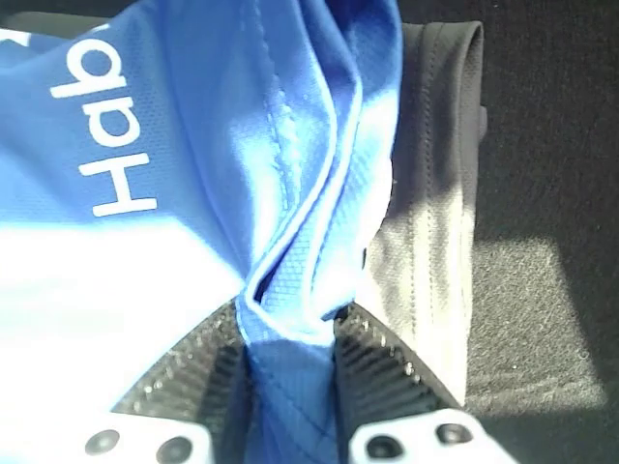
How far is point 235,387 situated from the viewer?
0.306 ft

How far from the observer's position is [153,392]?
8.8cm

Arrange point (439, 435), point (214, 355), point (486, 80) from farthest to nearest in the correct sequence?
point (486, 80)
point (214, 355)
point (439, 435)

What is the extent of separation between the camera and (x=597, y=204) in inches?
8.56

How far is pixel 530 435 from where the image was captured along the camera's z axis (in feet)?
0.696

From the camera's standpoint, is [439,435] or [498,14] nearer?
[439,435]

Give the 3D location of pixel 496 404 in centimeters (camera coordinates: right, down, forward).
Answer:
(9.1, 8.5, 21.0)

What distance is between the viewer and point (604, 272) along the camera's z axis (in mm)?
218

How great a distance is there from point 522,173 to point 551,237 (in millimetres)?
35

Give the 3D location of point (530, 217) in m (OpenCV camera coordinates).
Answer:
(0.108, -0.005, 0.212)

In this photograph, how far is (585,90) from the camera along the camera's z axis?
0.709 ft

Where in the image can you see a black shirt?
(434, 194)

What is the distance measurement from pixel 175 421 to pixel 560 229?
203 millimetres

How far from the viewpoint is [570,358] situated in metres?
0.216

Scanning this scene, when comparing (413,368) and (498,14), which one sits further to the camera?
(498,14)

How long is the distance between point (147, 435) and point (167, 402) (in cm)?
1.0

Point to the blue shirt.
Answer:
(213, 145)

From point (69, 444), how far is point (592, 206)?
23.6 centimetres

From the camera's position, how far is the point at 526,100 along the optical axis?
211 millimetres
